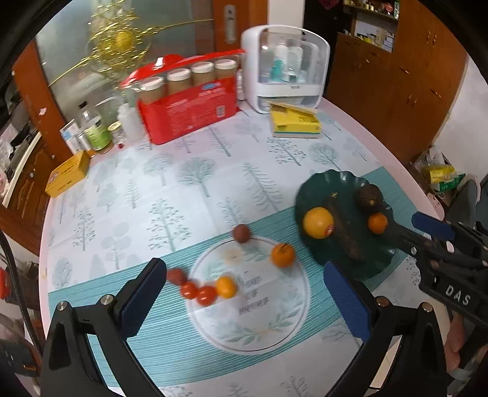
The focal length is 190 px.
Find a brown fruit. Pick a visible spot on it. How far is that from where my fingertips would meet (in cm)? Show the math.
Where the fingertips would meet: pixel (242, 256), depth: about 13.1 cm
Brown fruit: pixel (241, 232), depth: about 30.1 cm
Ahead = object depth - fingertip depth = 30.1 - 13.1 = 17.0 cm
Right of the fingertips: about -0.2 cm
Down from the fingertips: about 0.6 cm
Distance = sqrt(ahead^2 + right^2 + down^2) = sqrt(17.0^2 + (-0.2)^2 + 0.6^2) = 17.0 cm
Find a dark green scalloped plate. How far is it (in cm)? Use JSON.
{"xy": [378, 253], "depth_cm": 28.3}
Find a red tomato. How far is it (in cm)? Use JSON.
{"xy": [207, 294], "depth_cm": 24.8}
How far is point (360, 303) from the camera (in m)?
0.064
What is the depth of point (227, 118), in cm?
52.8
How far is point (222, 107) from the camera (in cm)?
48.1
